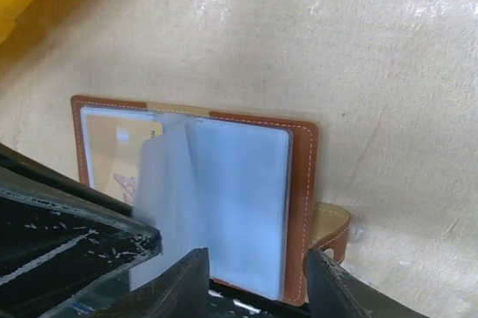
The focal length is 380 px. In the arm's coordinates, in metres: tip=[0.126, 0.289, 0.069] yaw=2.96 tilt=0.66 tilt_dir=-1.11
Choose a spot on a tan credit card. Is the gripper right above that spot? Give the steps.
Tan credit card: at (116, 134)
Going straight down, the gripper lands at: (299, 220)
Gap right in the image ≈ -0.112 m
Gap up in the image ≈ 0.038 m
Image right, in the arm's axes = (cos(yaw), sin(yaw)) = (cos(2.96), sin(2.96)) = (-0.984, 0.181)
Image up, in the arm's axes = (-sin(yaw), cos(yaw)) = (-0.181, -0.984)
Move = gap right × image right + gap up × image up = -0.112 × (-0.984, 0.181) + 0.038 × (-0.181, -0.984) = (0.103, -0.058) m
New position = tip + move = (0.126, 0.289) + (0.103, -0.058) = (0.229, 0.231) m
Length of the move = √(0.103² + (-0.058)²) = 0.118 m
Lined up (within 0.02 m)? 0.118 ≥ 0.02, so no
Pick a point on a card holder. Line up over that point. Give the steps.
Card holder: at (319, 221)
Going straight down, the gripper lands at: (299, 220)
Gap right in the image ≈ 0.009 m
Gap up in the image ≈ 0.000 m
Image right, in the arm's axes = (cos(yaw), sin(yaw)) = (cos(2.96), sin(2.96)) = (-0.984, 0.181)
Image up, in the arm's axes = (-sin(yaw), cos(yaw)) = (-0.181, -0.984)
Move = gap right × image right + gap up × image up = 0.009 × (-0.984, 0.181) + 0.000 × (-0.181, -0.984) = (-0.009, 0.002) m
New position = tip + move = (0.126, 0.289) + (-0.009, 0.002) = (0.117, 0.291) m
Length of the move = √((-0.009)² + 0.002²) = 0.009 m
Lined up before the move (within 0.02 m)? 0.009 < 0.02, so yes
